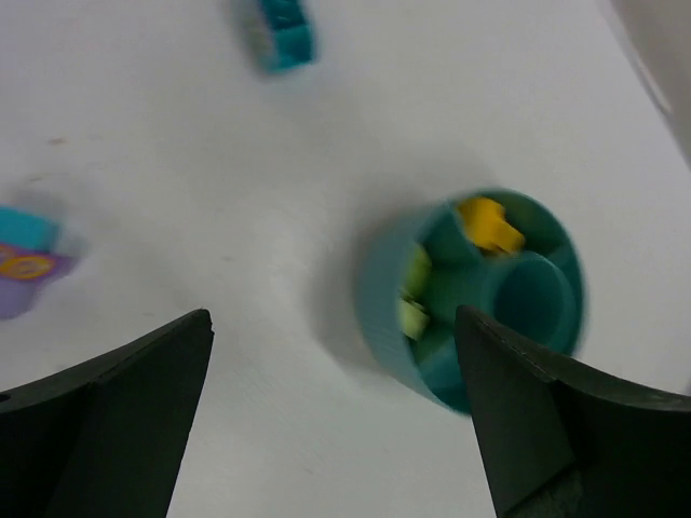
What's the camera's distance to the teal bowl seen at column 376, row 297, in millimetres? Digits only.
277

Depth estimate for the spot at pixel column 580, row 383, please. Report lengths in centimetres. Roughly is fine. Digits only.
8

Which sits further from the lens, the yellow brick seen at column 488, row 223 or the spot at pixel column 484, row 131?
spot at pixel column 484, row 131

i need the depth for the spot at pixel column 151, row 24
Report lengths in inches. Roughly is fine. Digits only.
11

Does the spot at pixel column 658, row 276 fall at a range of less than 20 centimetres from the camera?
Nope.

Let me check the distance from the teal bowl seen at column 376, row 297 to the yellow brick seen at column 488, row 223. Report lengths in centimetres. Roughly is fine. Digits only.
9

